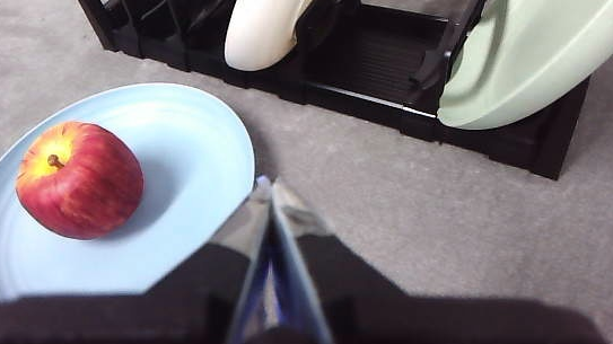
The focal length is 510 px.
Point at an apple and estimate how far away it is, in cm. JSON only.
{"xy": [80, 183], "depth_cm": 29.9}
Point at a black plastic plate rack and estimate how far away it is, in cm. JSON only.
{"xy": [369, 62], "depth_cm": 41.2}
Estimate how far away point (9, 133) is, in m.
0.435
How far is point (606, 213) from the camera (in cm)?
29.6
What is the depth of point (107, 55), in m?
0.489
